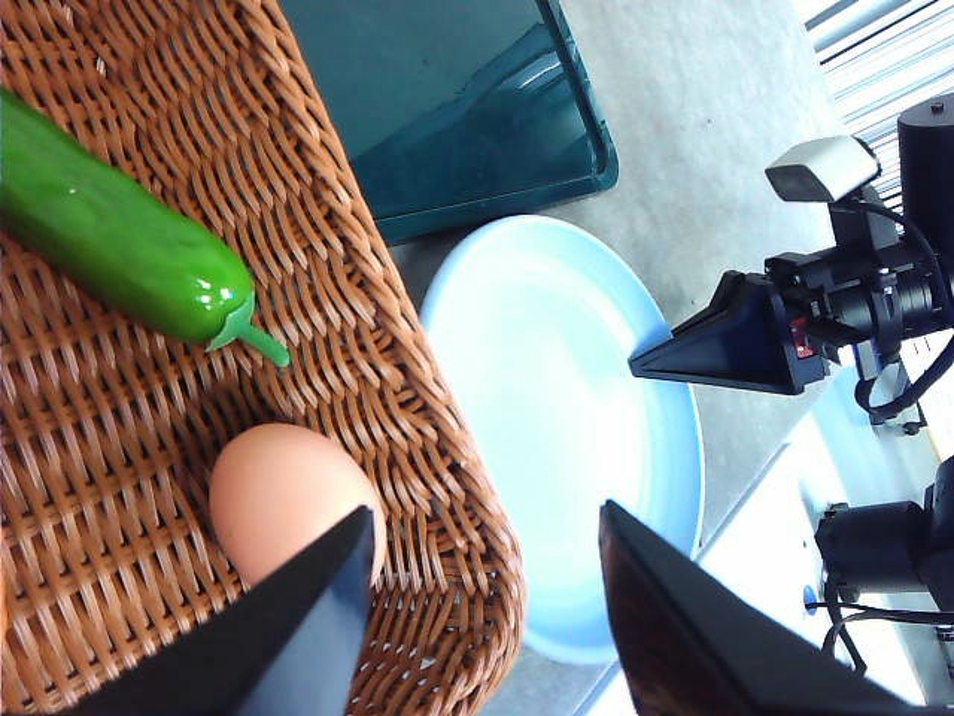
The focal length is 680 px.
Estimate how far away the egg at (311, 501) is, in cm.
19.3
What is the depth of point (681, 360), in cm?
37.8
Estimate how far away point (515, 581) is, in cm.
21.6
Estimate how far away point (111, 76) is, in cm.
22.5
